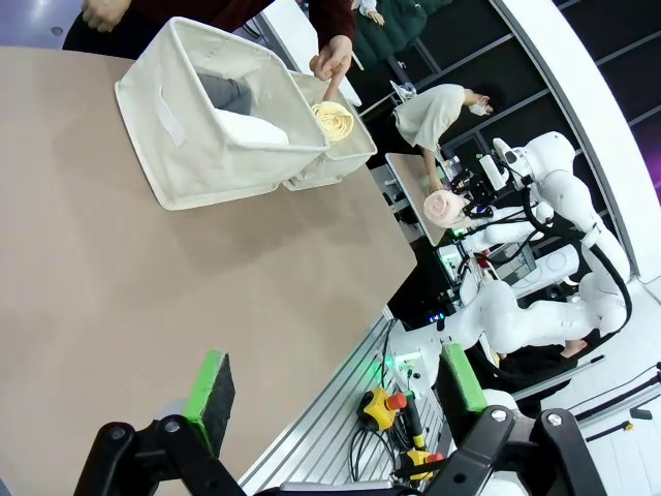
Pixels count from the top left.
Which of the point at (298,166) or the point at (538,338) is the shorter distance from the camera?
=> the point at (298,166)
How far does the point at (270,147) lie from the point of view of this shot in millimeters? Roughly is fine.
=> roughly 438 mm
I'd like the distance from the camera to the point at (347,411). (in millimeters) Roughly is fine.
=> roughly 794 mm
Please estimate how far the point at (602,174) lies from the point at (115,450). (in millimeters) Roughly is fine.
=> roughly 4697 mm
Can you tell me which is farther away, the point at (115,450) or the point at (602,174)?
=> the point at (602,174)
From the point at (555,257), how far is the point at (538,338) in millimeters? Roughly is fine.
=> roughly 3420 mm
Could you estimate how far the point at (555,257) is from the camera in millimeters? Roughly is fine.
=> roughly 3663 mm
